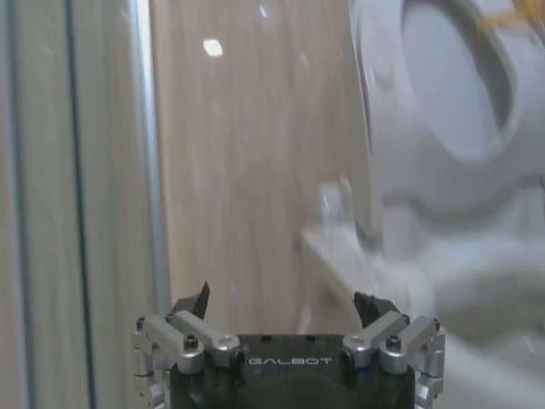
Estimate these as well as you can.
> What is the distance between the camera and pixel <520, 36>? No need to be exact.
57 cm
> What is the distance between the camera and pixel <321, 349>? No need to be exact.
13 cm
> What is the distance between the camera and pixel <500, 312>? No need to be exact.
50 cm
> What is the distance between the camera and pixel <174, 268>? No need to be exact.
77 cm
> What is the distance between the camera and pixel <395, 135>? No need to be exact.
51 cm
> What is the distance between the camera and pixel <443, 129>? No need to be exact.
60 cm
